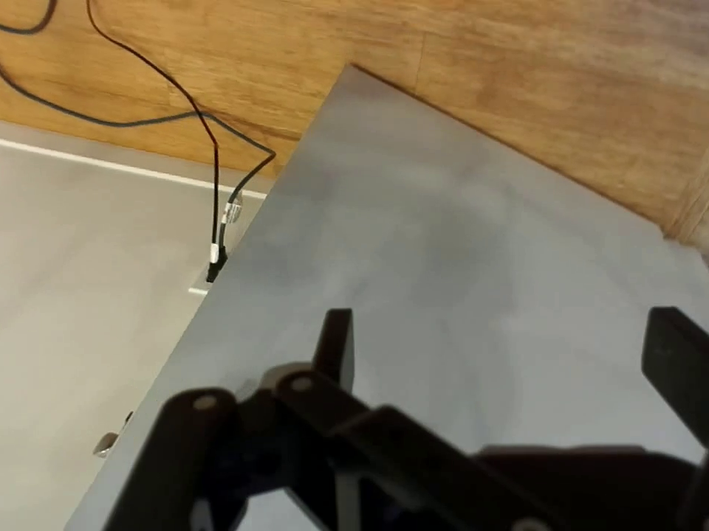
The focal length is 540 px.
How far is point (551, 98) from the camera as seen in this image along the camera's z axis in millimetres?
1130

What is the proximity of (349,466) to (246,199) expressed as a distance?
4.086ft

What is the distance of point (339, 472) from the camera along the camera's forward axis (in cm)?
9.8

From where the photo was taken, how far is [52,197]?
4.072ft

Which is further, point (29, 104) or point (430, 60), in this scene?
point (29, 104)

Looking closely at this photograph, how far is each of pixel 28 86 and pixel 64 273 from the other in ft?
1.876

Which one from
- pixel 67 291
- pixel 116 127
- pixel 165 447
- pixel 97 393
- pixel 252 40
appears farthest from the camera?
pixel 116 127

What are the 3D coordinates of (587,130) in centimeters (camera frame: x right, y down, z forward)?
(51.3, -29.7, 115.7)

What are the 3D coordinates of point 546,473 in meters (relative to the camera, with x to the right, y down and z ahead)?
(0.032, 0.035, 0.089)

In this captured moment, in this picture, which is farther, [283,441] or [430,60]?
[430,60]

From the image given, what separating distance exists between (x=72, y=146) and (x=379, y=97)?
2.569 ft

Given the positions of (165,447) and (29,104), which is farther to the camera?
(29,104)

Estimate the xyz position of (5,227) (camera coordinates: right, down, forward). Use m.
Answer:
(-0.700, -0.076, 1.154)

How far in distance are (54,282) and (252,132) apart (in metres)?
0.537

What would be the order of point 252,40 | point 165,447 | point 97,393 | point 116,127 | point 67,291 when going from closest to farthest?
point 165,447, point 97,393, point 67,291, point 252,40, point 116,127

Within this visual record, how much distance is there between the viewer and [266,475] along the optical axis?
4.61 inches

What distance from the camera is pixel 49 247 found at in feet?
3.670

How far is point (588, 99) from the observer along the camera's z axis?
1.116 m

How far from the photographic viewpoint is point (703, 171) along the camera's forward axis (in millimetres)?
1165

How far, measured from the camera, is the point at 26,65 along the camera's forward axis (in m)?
1.321

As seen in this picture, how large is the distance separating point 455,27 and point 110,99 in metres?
0.820

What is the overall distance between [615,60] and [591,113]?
0.116 meters

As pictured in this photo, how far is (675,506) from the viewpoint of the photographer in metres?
0.079
